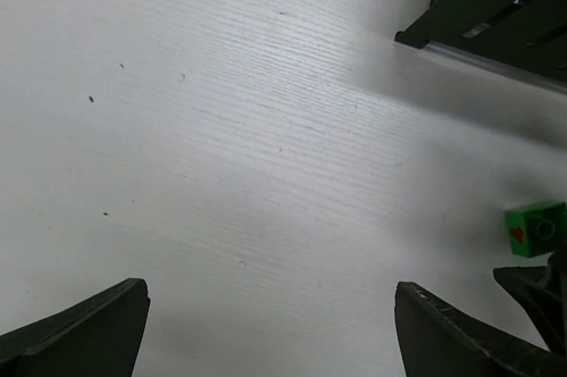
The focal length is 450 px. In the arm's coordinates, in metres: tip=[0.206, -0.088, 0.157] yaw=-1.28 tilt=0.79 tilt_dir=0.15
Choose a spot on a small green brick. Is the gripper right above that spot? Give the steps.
Small green brick: at (539, 229)
Going straight down, the gripper lands at: (245, 242)
Gap right in the picture ≈ 0.197 m
Gap up in the picture ≈ 0.009 m
Picture right, in the arm's axes = (cos(yaw), sin(yaw)) = (cos(-1.28), sin(-1.28)) = (0.287, -0.958)
Picture up, in the arm's axes = (-sin(yaw), cos(yaw)) = (0.958, 0.287)
Move = gap right × picture right + gap up × picture up = 0.197 × (0.287, -0.958) + 0.009 × (0.958, 0.287) = (0.065, -0.186) m
New position = tip + move = (0.206, -0.088) + (0.065, -0.186) = (0.271, -0.274) m
Length of the move = √(0.065² + (-0.186)²) = 0.197 m
Lined up (within 0.02 m)? 0.197 ≥ 0.02, so no
